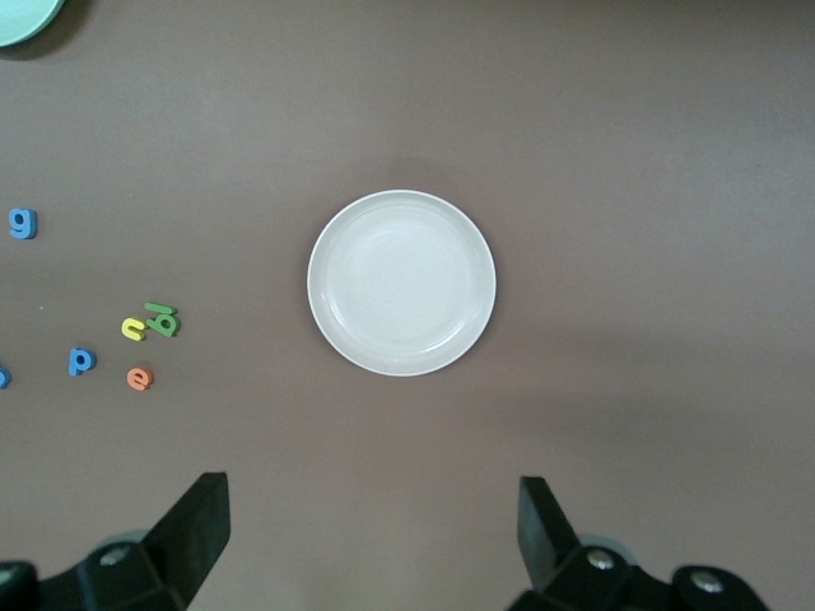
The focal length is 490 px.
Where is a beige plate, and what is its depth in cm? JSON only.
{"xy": [401, 281], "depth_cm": 53.8}
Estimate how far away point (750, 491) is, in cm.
57.3
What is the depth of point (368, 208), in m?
0.516
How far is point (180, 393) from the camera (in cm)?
58.0
